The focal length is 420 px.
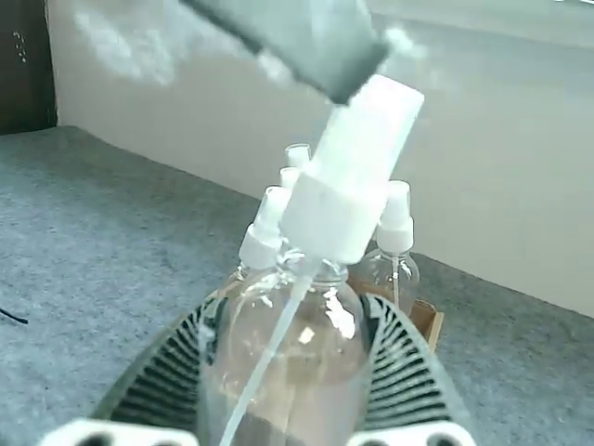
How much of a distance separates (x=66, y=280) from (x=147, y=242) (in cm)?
8.5

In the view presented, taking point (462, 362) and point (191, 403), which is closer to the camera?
point (191, 403)

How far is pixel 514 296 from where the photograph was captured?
43.6cm

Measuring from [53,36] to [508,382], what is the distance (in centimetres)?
74.9

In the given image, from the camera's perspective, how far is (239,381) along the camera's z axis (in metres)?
0.10

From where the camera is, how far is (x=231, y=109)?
53.6 cm

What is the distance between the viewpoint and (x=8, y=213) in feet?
1.42

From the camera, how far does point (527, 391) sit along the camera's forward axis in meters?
0.32

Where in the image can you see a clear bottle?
(288, 371)

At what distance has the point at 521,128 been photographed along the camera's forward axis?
39.4 centimetres

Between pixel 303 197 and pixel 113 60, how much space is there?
24.27 inches

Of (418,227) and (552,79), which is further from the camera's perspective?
(418,227)

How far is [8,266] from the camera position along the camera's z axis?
359 mm

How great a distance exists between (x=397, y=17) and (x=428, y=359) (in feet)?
1.28

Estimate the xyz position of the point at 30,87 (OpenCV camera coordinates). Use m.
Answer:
(-0.428, -0.209, 0.646)

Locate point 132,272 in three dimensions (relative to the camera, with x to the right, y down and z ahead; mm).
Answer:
(-157, 44, 376)

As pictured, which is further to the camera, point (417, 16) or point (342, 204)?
point (417, 16)

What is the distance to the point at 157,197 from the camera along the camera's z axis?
1.692 feet
